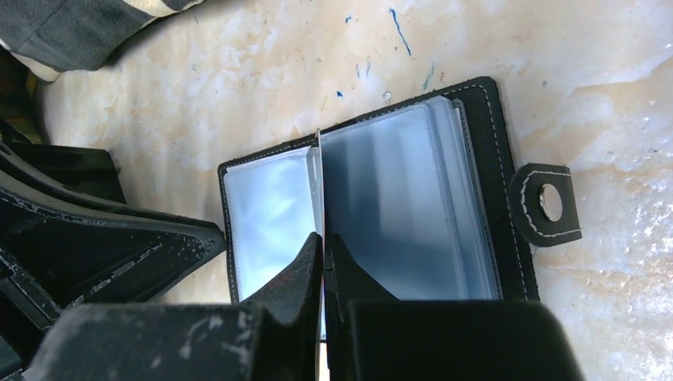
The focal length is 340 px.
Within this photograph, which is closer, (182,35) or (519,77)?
(519,77)

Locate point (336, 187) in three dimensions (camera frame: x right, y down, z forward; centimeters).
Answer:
(0.0, -0.2, 16.0)

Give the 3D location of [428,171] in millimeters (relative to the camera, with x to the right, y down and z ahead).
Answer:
(36, -8, 134)

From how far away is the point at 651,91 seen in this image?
0.105 m

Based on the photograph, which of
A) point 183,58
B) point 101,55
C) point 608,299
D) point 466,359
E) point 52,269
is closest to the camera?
point 466,359

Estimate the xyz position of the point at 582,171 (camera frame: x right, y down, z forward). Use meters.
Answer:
(0.083, -0.007, 0.114)

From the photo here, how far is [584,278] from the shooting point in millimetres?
115

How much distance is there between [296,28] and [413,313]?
180mm

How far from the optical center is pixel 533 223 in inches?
3.26

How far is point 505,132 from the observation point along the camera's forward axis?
0.124 m

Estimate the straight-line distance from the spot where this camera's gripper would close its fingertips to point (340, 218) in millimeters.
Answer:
14

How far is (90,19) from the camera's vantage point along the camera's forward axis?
0.231 metres

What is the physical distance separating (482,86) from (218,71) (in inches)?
6.36

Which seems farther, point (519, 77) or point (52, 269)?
point (52, 269)

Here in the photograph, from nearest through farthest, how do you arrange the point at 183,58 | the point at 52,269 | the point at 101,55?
the point at 52,269 → the point at 183,58 → the point at 101,55

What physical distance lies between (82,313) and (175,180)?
231mm

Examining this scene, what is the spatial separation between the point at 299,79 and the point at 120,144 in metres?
0.199

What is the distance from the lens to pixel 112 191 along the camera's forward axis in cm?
28.7

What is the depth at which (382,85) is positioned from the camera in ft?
0.507

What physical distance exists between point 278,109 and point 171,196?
117 mm

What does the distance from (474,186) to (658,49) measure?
67 millimetres

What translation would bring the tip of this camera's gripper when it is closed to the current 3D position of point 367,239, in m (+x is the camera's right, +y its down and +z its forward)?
(0.017, 0.000, 0.002)

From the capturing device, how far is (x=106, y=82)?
30.2 centimetres

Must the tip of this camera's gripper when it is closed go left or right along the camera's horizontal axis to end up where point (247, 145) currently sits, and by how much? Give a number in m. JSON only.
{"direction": "left", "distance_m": 0.049}

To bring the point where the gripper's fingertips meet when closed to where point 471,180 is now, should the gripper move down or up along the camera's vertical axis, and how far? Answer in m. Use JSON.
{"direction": "up", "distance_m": 0.025}

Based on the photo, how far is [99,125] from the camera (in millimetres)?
312

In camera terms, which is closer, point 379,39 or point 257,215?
point 379,39
